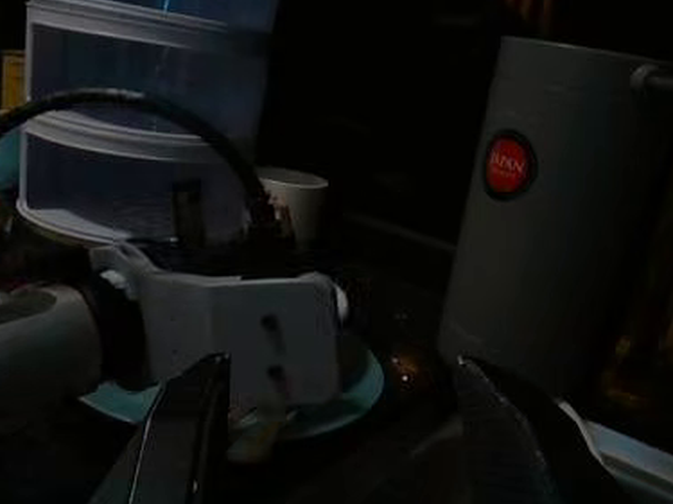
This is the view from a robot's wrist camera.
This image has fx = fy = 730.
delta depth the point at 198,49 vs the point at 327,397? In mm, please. ~337 mm
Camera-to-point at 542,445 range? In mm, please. ~85 mm
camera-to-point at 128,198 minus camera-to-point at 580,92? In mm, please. ~175 mm
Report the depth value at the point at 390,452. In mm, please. ~456 mm
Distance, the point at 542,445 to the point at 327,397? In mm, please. ~199 mm
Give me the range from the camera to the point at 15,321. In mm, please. ~265 mm
